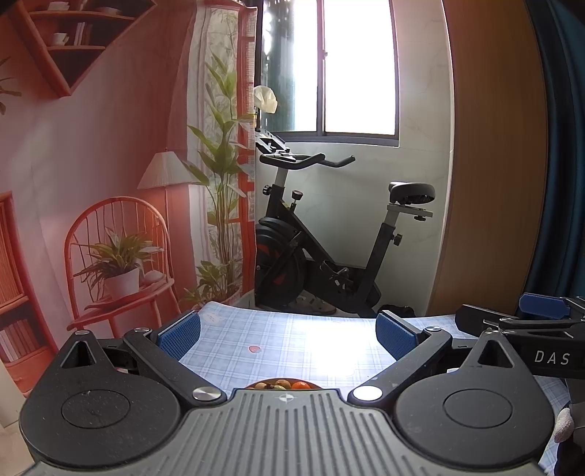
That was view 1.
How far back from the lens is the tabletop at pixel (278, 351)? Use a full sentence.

The z-distance from the camera to the tabletop at pixel (278, 351) is 56.5 cm.

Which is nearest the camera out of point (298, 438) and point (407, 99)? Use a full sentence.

When point (298, 438) and point (407, 99) are compared by distance to the camera, the closer is point (298, 438).

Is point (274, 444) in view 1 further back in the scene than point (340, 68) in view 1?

no

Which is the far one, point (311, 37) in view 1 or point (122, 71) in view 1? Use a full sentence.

Between point (311, 37) in view 1 and point (122, 71) in view 1, the one lying at greater depth is point (311, 37) in view 1.

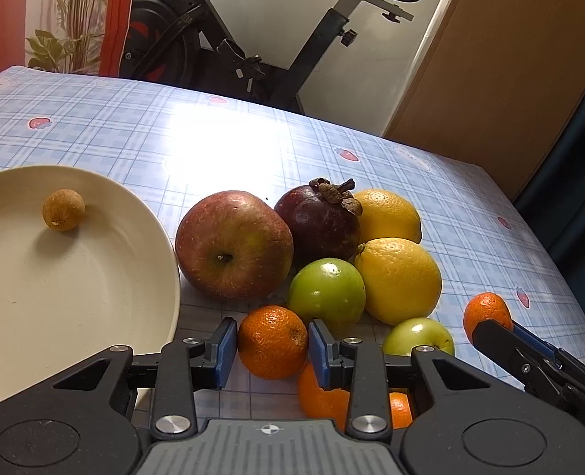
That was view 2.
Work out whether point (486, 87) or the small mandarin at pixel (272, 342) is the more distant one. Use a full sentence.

Between point (486, 87) and the small mandarin at pixel (272, 342), the more distant from the lens is point (486, 87).

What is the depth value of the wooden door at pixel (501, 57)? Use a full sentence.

The estimated depth of the wooden door at pixel (501, 57) from the camera is 45.6 cm.

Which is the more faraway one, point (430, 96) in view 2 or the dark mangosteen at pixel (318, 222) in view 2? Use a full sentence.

For point (430, 96) in view 2 versus the dark mangosteen at pixel (318, 222) in view 2, the deeper object is point (430, 96) in view 2.

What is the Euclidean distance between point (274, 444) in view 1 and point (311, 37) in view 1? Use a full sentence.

The real-world distance between point (274, 444) in view 1 and point (311, 37) in view 1 is approximately 199.3 cm.

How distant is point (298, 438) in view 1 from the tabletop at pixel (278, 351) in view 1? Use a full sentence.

The estimated distance from point (298, 438) in view 1 to the tabletop at pixel (278, 351) in view 1 is 55.2 cm.

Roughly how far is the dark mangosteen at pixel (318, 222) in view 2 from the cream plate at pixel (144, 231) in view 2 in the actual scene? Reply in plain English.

Straight-line distance, the dark mangosteen at pixel (318, 222) in view 2 to the cream plate at pixel (144, 231) in view 2: 10.5 cm.

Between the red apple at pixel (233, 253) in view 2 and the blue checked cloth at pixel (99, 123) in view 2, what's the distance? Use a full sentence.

The blue checked cloth at pixel (99, 123) in view 2 lies at a distance from the red apple at pixel (233, 253) in view 2 of about 23.6 cm.

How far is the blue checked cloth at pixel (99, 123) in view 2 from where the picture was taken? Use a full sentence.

Seen from the camera, the blue checked cloth at pixel (99, 123) in view 2 lies at a depth of 28.2 cm.

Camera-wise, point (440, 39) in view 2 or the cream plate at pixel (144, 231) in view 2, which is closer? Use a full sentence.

Out of point (440, 39) in view 2 and the cream plate at pixel (144, 231) in view 2, closest to the camera is the cream plate at pixel (144, 231) in view 2.

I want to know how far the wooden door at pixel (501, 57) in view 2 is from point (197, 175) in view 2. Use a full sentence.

The real-world distance between the wooden door at pixel (501, 57) in view 2 and point (197, 175) in view 2 is approximately 57.6 cm.

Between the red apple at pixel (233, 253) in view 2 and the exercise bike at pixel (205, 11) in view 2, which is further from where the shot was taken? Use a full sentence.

Seen from the camera, of the exercise bike at pixel (205, 11) in view 2 and the red apple at pixel (233, 253) in view 2 the further one is the exercise bike.

